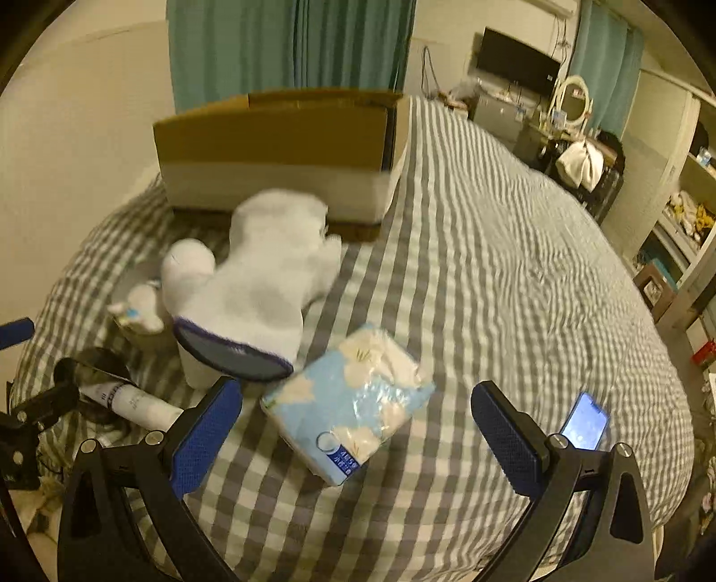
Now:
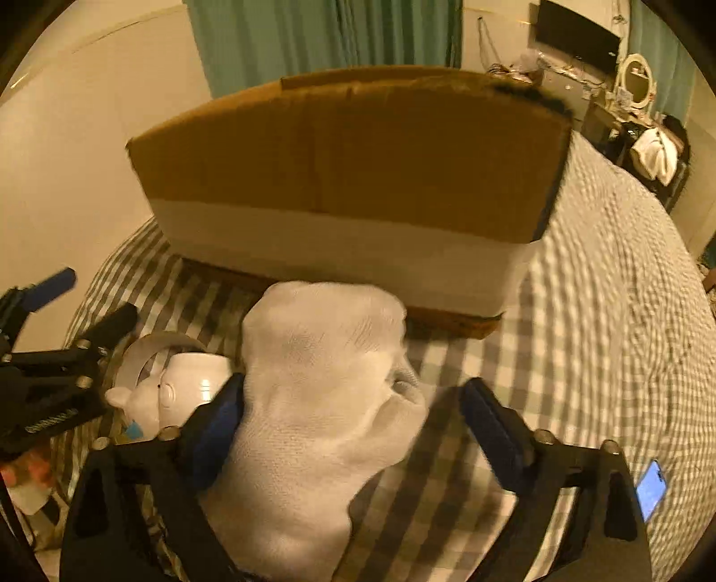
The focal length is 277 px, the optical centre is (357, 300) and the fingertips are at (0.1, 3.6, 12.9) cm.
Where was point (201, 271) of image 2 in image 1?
[186, 219]
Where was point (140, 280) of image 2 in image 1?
[138, 226]
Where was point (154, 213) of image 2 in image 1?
[160, 177]
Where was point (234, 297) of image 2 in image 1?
[209, 234]
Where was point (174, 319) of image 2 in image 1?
[164, 248]
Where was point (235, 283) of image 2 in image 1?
[211, 225]
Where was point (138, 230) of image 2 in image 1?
[133, 198]
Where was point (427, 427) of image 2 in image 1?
[339, 277]
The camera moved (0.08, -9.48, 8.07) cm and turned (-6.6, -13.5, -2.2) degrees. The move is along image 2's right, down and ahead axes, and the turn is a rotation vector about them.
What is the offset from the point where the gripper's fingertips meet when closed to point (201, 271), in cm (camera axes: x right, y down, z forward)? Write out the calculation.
Same point in image 1: (186, 219)
Lens distortion: too large to triangulate
Estimated depth: about 16.8 cm
Right of the camera: about -10.8 cm
Down from the camera: about -2.0 cm
Offset = (right, down, depth) - fingertips = (-10.8, -2.0, 16.8) - (0.1, 3.6, 12.9) = (-10.9, -5.6, 3.9) cm
Is that point where the fingertips would close? no
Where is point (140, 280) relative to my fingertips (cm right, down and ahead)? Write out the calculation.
Same point in image 1: (138, 226)
Lens distortion: too large to triangulate
Estimated depth: about 16.6 cm
Right of the camera: about -17.0 cm
Down from the camera: about -1.5 cm
Offset = (right, down, depth) - fingertips = (-17.0, -1.5, 16.6) - (0.1, 3.6, 12.9) = (-17.1, -5.1, 3.7) cm
Is that point where the fingertips would close? no
